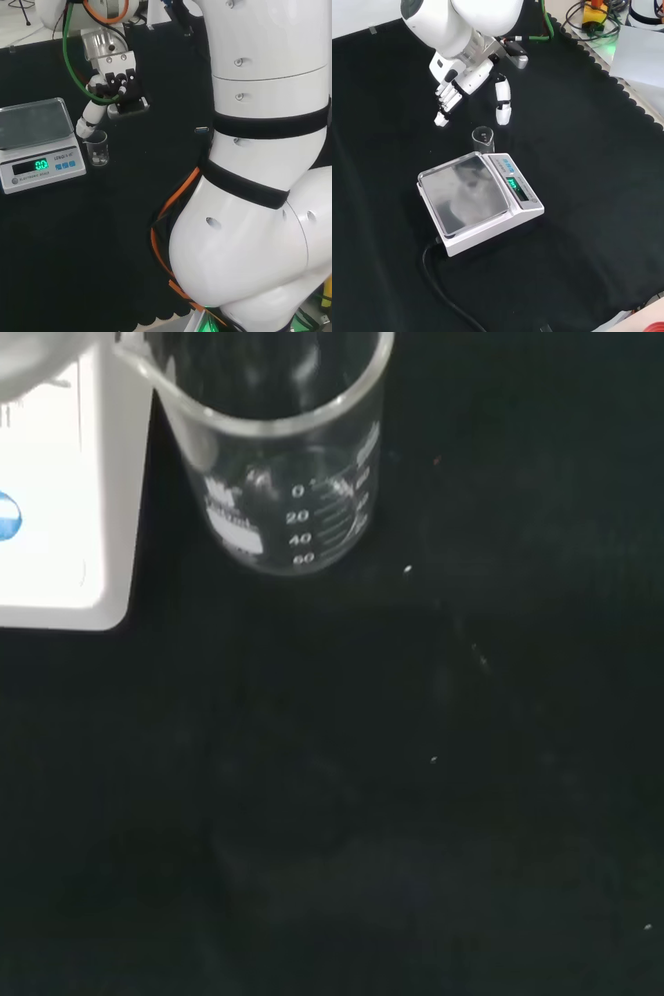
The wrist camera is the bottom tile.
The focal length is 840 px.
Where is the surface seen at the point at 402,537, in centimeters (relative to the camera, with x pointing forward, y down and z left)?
(24.3, -3.6, -2.0)

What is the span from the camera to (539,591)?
0.24 metres

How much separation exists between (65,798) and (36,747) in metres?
0.02

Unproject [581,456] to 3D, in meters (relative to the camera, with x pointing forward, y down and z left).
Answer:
(0.251, -0.061, -0.073)

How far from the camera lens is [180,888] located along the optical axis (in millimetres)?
214

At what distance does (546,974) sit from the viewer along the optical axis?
0.21m

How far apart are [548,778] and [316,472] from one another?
0.10 m

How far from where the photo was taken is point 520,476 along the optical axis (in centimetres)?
24.9

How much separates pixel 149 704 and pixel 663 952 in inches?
5.67

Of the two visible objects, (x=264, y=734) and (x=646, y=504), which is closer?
(x=264, y=734)

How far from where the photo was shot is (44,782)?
22.2 centimetres

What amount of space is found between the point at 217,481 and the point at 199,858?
0.310 feet

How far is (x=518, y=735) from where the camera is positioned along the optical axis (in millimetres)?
225

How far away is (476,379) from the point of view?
0.849ft

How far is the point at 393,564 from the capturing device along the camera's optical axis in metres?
0.24

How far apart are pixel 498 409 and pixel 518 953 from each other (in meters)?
0.15

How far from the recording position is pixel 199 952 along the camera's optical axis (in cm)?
20.9

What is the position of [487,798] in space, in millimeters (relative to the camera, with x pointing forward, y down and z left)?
(220, 35, -40)

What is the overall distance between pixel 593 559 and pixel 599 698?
4.1 cm

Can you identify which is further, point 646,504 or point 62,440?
point 646,504
